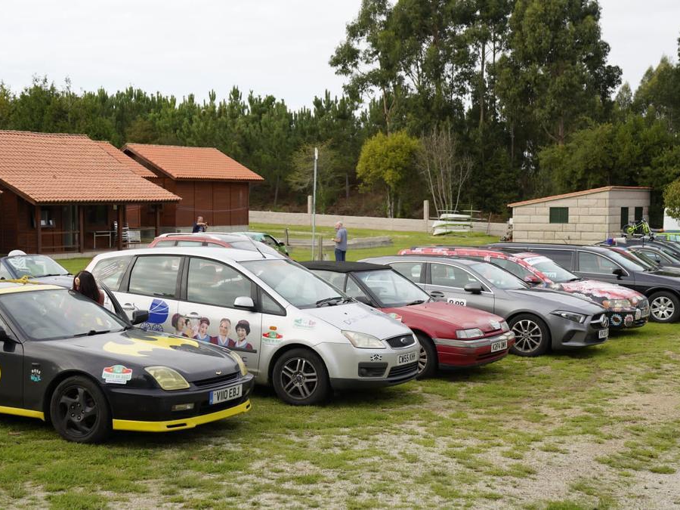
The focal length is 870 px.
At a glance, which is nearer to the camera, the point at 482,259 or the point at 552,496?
the point at 552,496

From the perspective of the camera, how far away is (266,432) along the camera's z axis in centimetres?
808

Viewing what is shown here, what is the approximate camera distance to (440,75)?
68.2 m

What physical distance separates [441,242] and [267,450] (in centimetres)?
4091

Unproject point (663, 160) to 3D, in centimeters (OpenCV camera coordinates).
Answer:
(1880, -550, 5095)

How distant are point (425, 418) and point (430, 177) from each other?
186ft

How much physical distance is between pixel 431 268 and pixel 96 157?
3003 cm

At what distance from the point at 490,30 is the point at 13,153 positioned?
41952 millimetres

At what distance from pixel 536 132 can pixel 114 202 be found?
4111cm

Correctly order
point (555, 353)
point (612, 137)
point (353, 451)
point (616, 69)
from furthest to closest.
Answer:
point (616, 69) → point (612, 137) → point (555, 353) → point (353, 451)

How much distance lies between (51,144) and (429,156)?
107 feet

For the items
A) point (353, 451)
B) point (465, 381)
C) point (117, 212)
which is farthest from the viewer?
point (117, 212)

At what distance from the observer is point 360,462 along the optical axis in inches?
281

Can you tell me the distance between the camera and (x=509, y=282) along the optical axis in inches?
558

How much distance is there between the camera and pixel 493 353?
11271mm

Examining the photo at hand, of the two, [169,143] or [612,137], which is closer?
[612,137]

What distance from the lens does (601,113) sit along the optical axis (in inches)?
2554

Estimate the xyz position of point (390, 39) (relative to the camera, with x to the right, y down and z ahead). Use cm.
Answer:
(396, -1699, 6845)

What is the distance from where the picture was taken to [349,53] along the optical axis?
72.2m

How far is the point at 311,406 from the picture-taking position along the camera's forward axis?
30.2 feet

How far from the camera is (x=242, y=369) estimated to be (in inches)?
317

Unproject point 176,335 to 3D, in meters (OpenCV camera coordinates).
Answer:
(-1.77, 0.87, 9.34)

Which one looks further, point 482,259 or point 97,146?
point 97,146
